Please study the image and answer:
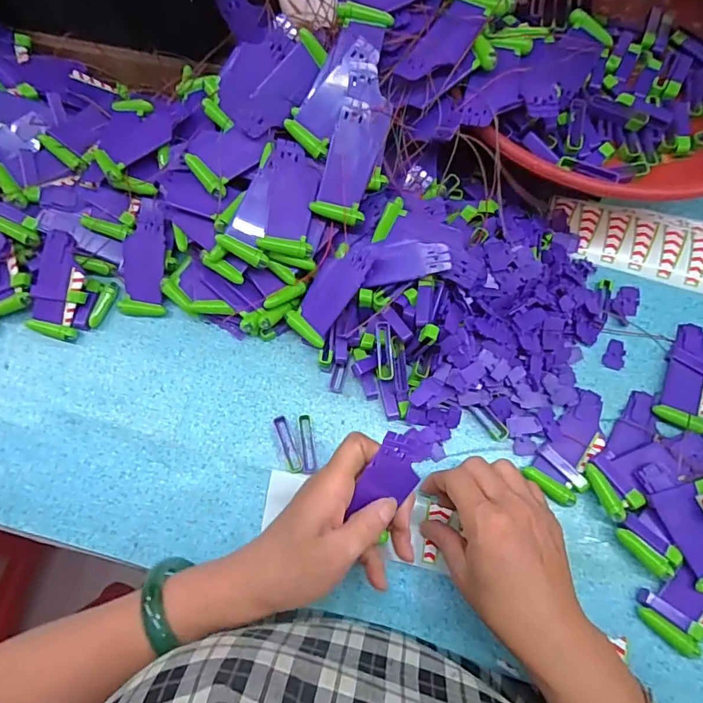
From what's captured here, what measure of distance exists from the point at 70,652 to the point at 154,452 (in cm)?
14.1

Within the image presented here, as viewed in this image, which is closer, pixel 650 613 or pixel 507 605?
pixel 507 605

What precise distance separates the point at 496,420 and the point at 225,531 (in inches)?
9.14

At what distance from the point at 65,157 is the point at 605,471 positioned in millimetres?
520

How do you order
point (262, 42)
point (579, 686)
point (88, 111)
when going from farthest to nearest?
1. point (88, 111)
2. point (262, 42)
3. point (579, 686)

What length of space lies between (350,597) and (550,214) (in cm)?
36.7

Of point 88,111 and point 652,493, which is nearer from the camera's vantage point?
point 652,493

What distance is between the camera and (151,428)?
389 millimetres

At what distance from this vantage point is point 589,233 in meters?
0.42

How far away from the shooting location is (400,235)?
366 mm

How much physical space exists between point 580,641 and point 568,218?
33.4cm

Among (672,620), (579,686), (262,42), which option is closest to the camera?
(579,686)

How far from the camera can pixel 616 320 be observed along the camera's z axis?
399 millimetres

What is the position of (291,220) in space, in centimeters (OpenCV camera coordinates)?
(-4.7, -10.4, 36.8)

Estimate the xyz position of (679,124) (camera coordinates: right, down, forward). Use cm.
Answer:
(26.2, -18.1, 37.0)

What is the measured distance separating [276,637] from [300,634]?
0.050 ft

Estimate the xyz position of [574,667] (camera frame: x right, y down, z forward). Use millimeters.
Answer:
(129, 182, 268)

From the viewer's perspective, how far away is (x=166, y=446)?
15.15 inches

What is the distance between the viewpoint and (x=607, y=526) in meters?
0.36

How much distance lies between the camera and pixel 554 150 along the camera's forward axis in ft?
1.22

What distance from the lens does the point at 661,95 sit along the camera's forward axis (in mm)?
386

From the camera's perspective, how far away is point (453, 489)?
32.1 cm

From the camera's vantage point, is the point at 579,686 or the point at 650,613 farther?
the point at 650,613
